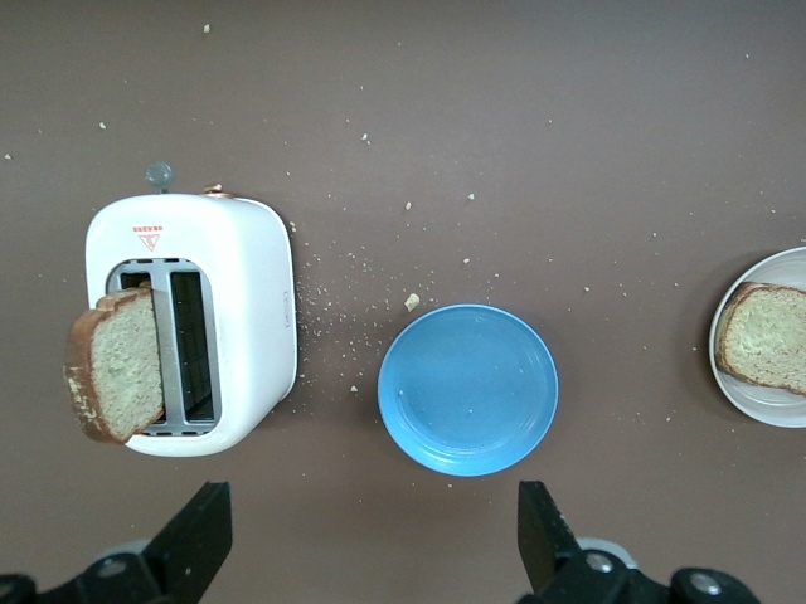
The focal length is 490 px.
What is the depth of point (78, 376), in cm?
32.0
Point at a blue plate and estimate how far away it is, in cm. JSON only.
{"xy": [469, 388], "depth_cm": 55.5}
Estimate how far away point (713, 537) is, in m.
0.580
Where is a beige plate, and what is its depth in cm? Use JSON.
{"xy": [780, 410], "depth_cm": 53.6}
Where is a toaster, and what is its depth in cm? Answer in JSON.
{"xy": [241, 302], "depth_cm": 39.7}
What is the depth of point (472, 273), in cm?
53.9
